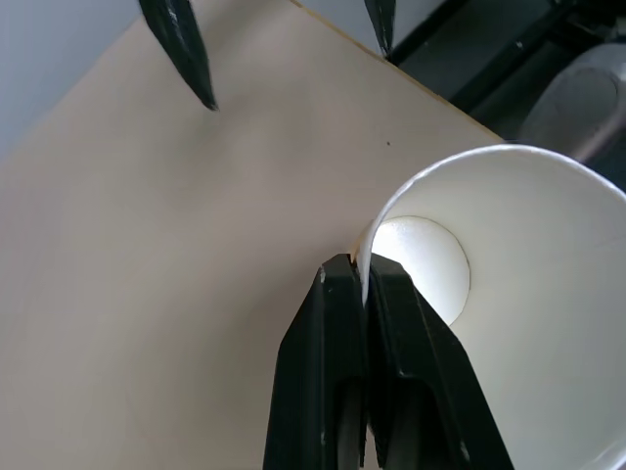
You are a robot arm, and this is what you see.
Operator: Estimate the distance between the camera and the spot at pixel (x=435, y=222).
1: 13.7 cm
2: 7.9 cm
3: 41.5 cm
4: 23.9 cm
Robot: 1
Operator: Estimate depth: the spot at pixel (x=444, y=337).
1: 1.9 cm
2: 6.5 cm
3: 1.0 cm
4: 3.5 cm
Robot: 2
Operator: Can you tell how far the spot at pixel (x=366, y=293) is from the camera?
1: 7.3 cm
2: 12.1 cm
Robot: 1
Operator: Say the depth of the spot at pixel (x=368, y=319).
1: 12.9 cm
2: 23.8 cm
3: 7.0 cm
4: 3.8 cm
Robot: 3
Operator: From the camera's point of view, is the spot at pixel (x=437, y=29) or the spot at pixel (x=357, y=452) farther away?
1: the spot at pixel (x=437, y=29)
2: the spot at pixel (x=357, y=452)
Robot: 1
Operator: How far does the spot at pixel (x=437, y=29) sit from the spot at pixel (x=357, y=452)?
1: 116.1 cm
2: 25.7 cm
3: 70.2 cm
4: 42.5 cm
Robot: 1
